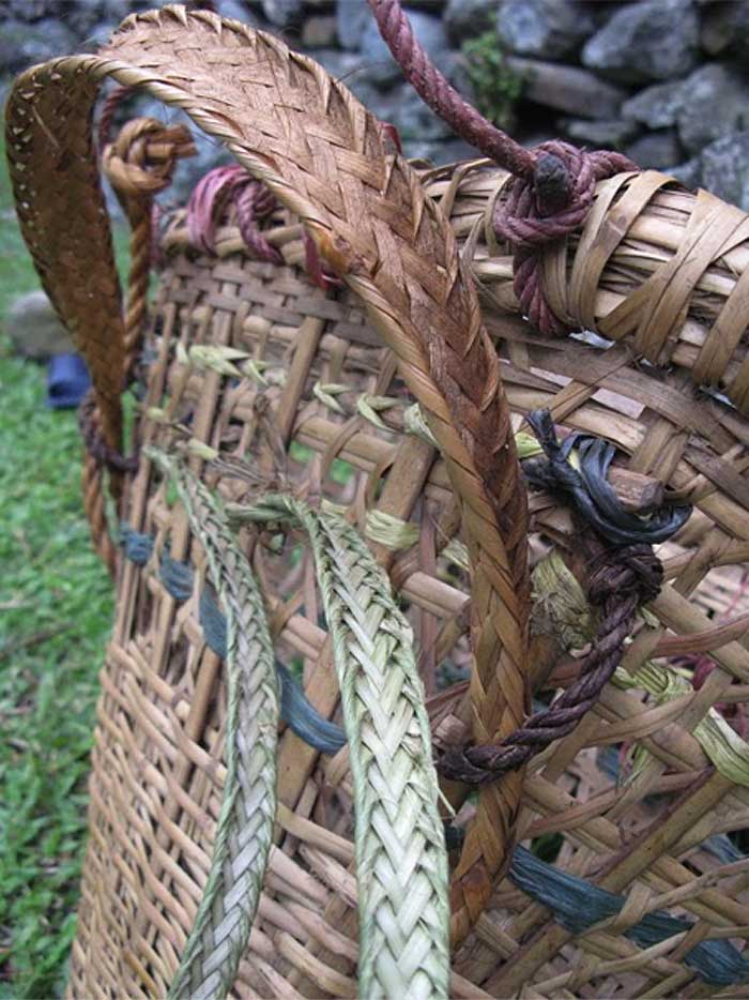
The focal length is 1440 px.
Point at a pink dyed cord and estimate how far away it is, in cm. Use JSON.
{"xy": [246, 218], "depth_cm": 70.0}
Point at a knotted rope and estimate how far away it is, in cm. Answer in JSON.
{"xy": [134, 194], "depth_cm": 78.7}
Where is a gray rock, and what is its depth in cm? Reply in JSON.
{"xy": [568, 89], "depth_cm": 220.8}
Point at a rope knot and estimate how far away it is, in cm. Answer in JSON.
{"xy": [549, 216], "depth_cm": 54.5}
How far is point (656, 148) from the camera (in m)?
2.103
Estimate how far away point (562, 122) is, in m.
2.257
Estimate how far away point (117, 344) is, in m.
0.831
